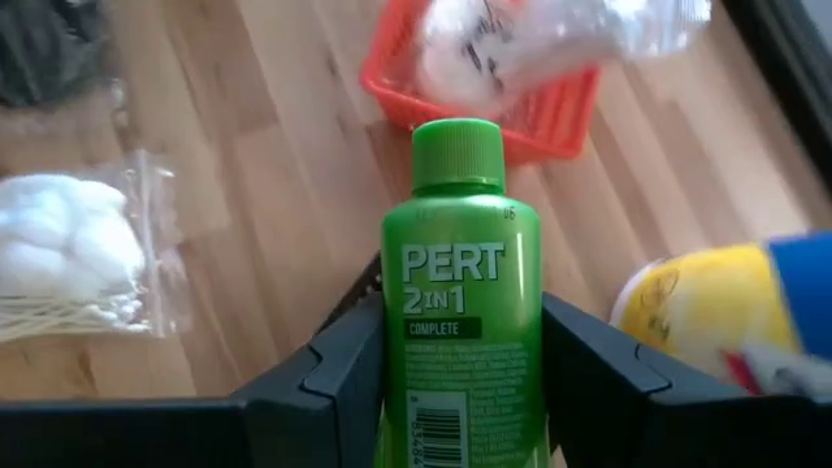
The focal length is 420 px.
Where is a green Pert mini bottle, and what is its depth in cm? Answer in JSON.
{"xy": [460, 251], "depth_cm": 8.1}
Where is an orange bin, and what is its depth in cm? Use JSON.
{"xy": [547, 125], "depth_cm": 23.5}
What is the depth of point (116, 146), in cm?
23.1
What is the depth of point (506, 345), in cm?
8.0
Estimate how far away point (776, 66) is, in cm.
28.5
